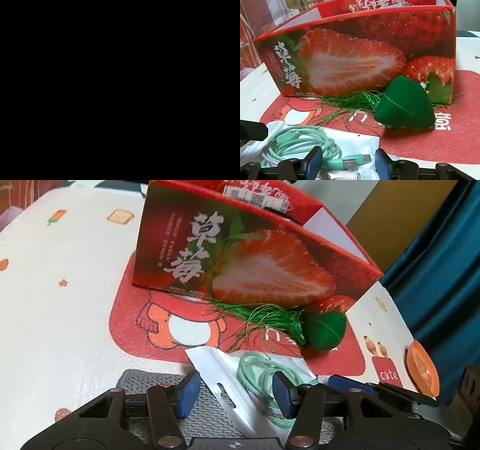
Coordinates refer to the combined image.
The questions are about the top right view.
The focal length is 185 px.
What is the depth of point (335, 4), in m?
0.40
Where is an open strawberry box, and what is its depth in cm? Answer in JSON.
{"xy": [357, 53], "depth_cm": 22.3}
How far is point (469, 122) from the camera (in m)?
0.19
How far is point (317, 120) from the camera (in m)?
0.27
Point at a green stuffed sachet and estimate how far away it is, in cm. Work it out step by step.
Position in the image: (405, 107)
Opposite edges: (404, 128), (408, 76)
Apparent size = √((408 − 404)² + (128 − 76)²) = 52 px
Physical size ≈ 5.4 cm
Distance from the camera = focal length × physical size / apparent size = 185 × 5.4 / 52 = 19.2 cm
